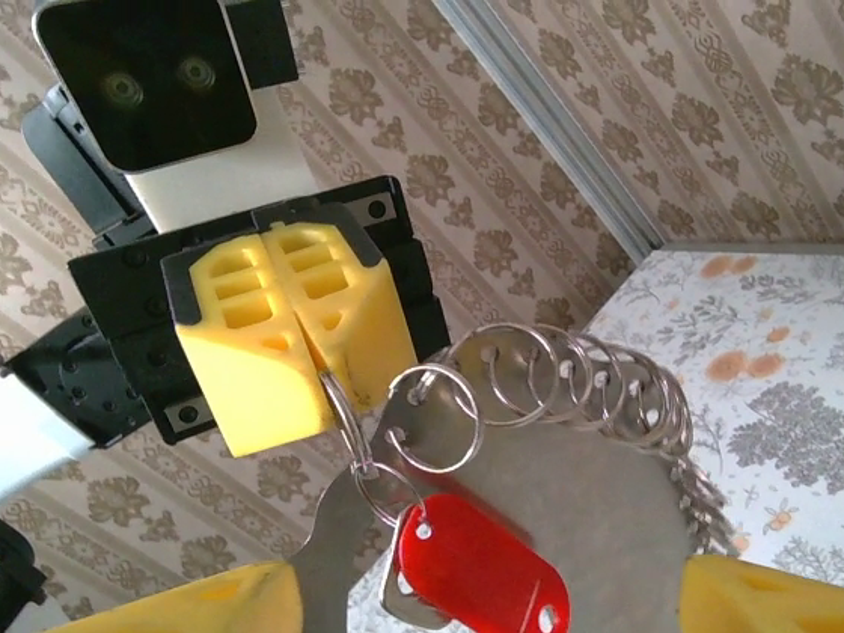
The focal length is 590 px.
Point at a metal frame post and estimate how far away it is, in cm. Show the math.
Pixel: (553, 127)
Edges: (535, 132), (567, 107)
Size in pixels = √((567 − 535)² + (132 − 107)²) = 41 px
Actual size ≈ 5.3 cm
Distance from the camera = focal length × actual size / size in pixels = 590 × 5.3 / 41 = 76.3 cm
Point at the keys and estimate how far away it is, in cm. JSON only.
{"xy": [481, 582], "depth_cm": 14.2}
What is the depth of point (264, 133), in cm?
17.5
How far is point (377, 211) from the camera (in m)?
0.20
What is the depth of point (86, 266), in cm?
16.1
